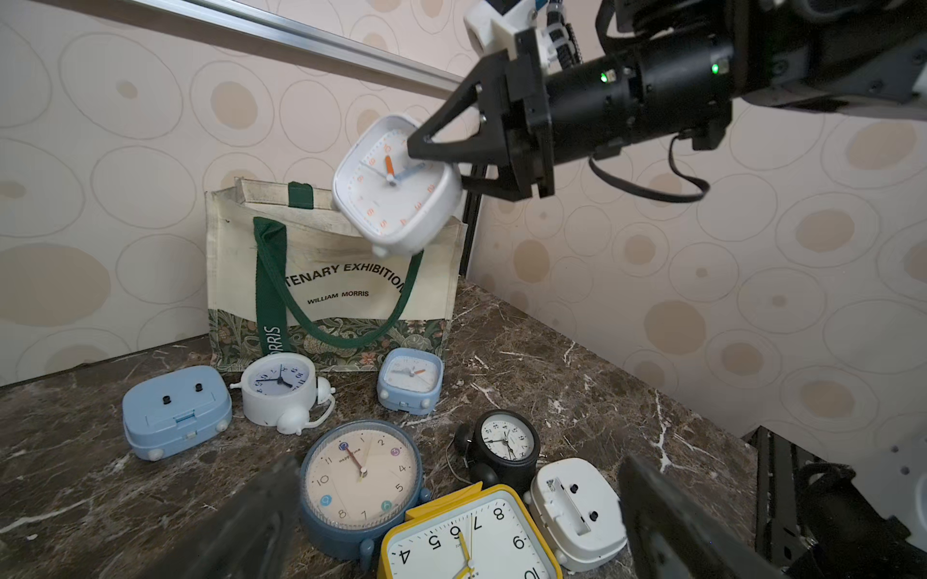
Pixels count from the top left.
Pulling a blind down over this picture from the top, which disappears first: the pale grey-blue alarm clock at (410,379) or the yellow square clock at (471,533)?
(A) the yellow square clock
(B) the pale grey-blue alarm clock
(B) the pale grey-blue alarm clock

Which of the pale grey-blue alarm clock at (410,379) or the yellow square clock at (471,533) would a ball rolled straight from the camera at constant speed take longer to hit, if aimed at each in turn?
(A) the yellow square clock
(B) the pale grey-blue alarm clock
(B) the pale grey-blue alarm clock

